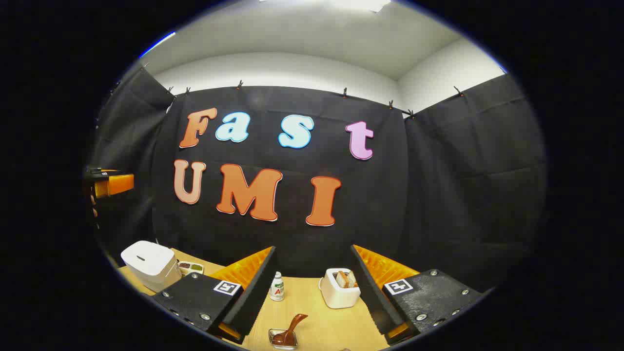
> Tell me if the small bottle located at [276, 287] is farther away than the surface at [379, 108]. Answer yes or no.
no
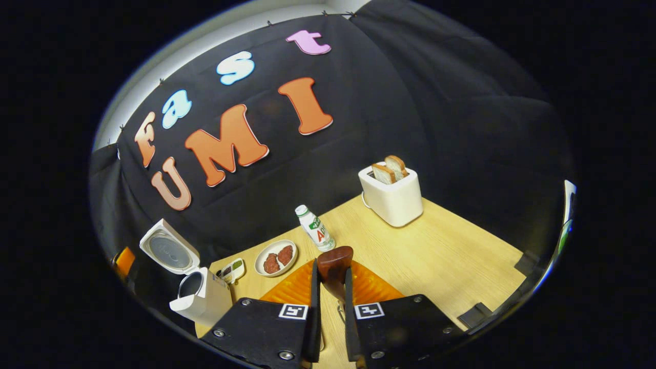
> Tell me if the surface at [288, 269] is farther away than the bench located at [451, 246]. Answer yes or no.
yes
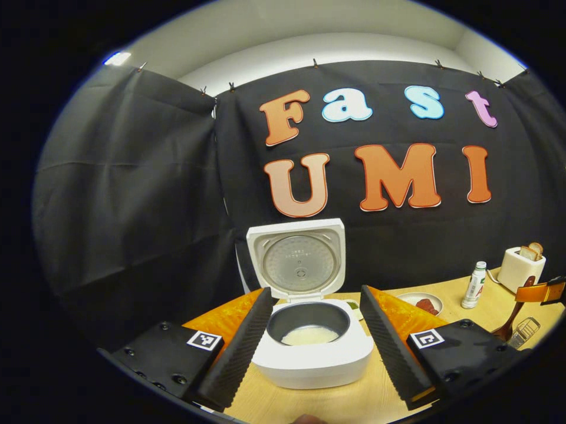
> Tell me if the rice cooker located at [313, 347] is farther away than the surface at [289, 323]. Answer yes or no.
no
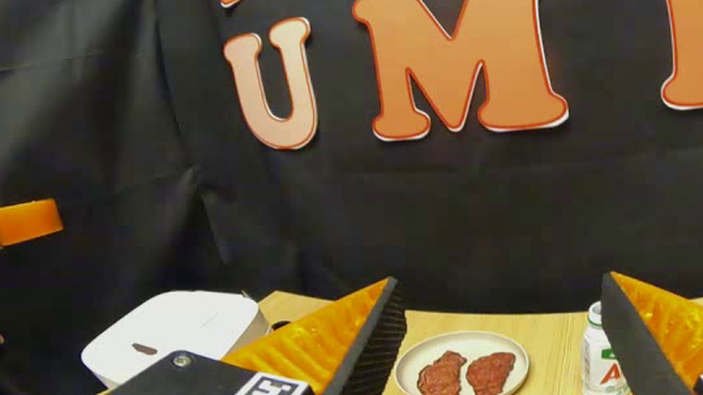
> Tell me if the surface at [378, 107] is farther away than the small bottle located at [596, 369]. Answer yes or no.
yes
